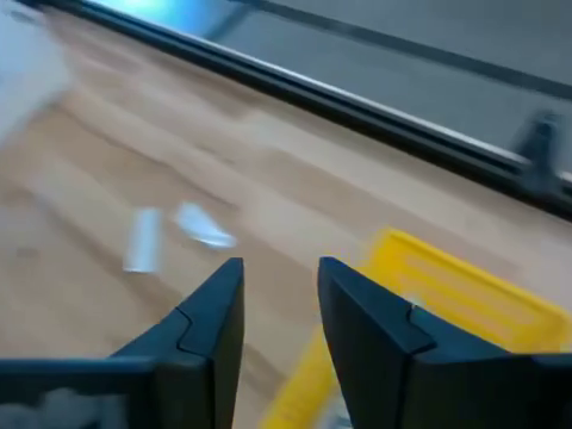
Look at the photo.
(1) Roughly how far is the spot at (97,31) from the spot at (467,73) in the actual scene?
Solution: I'd say 130.0 centimeters.
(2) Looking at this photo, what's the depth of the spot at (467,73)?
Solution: The spot at (467,73) sits about 141.9 centimeters away.
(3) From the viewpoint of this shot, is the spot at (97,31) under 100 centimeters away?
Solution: yep
